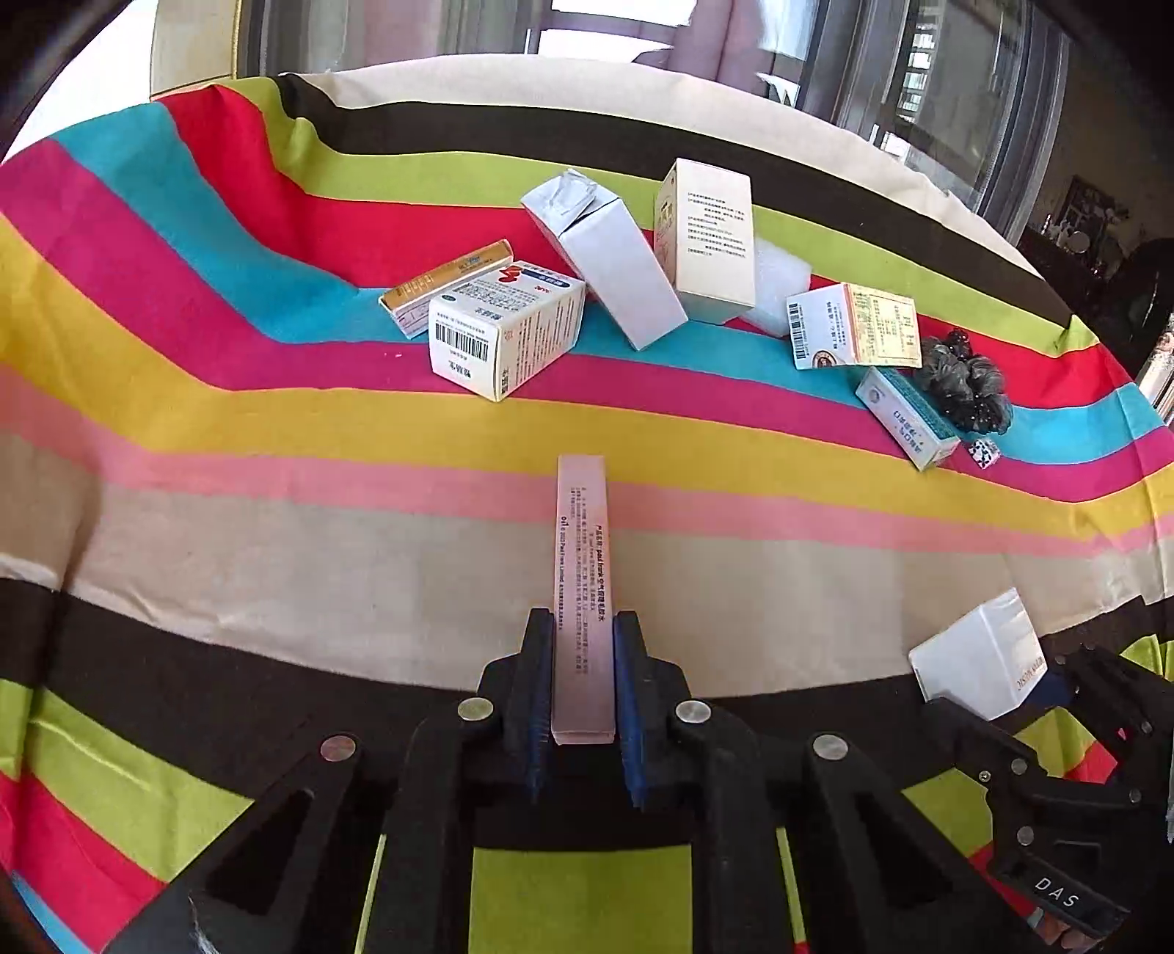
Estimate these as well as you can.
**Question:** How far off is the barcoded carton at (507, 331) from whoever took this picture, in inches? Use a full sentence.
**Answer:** The distance between the lens and the barcoded carton at (507, 331) is 6.4in.

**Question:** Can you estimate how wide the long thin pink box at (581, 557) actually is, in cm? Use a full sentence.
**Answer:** The breadth of the long thin pink box at (581, 557) is about 1.6cm.

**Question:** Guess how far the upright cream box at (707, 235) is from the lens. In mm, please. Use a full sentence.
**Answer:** Looking through the camera, the upright cream box at (707, 235) is about 215mm away.

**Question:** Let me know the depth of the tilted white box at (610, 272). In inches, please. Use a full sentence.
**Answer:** The distance between the lens and the tilted white box at (610, 272) is 7.3in.

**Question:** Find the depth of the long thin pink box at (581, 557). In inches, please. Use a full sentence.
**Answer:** The long thin pink box at (581, 557) is at a depth of 5.1in.

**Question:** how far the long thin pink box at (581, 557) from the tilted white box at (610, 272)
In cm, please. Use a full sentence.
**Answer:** As the crow flies, the long thin pink box at (581, 557) to the tilted white box at (610, 272) is 13.2cm.

